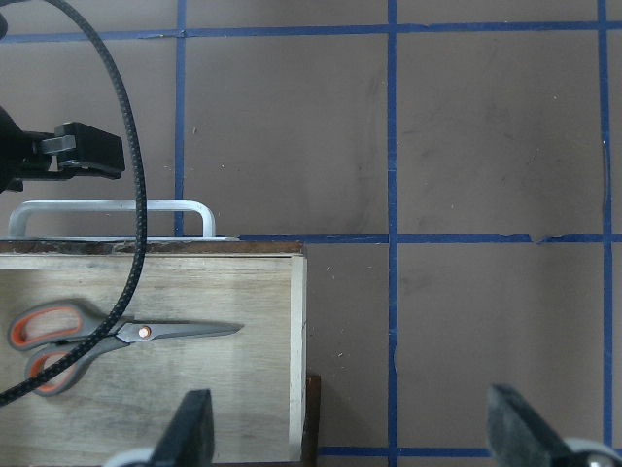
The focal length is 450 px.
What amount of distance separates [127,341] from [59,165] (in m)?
0.157

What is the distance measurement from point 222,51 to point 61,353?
357 mm

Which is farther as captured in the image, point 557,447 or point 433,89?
point 433,89

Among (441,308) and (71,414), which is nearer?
(71,414)

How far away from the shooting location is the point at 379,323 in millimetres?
505

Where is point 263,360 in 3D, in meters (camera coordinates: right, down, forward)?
(-0.041, 0.106, 0.383)

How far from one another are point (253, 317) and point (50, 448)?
206 millimetres

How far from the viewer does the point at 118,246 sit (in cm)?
33.0

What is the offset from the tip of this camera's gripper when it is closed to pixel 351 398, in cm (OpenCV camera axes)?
(3.2, 12.5, 34.4)

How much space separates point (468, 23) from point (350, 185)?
226mm

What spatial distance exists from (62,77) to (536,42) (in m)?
0.544

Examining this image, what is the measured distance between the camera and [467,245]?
1.652 feet

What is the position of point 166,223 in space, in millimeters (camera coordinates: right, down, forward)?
(-167, -14, 517)

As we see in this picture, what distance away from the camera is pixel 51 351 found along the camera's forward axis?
379 mm

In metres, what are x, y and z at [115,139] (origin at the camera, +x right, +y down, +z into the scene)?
(-0.147, -0.071, 0.336)

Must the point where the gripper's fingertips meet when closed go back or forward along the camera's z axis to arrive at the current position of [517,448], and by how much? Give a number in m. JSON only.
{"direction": "back", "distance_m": 0.037}

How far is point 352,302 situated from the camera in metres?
0.507

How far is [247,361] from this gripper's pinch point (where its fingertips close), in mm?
238

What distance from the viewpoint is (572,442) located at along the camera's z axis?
19.35 inches

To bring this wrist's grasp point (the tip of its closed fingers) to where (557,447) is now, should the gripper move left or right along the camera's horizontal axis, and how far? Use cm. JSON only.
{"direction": "right", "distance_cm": 4.8}

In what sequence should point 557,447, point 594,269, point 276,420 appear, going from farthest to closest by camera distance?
1. point 594,269
2. point 276,420
3. point 557,447

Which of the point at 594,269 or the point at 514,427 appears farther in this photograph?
the point at 594,269

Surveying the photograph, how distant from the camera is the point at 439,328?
503 millimetres

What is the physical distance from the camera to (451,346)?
1.647ft

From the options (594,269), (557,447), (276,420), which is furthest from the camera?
(594,269)

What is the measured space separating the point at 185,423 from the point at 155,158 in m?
0.444

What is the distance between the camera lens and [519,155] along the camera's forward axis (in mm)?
503
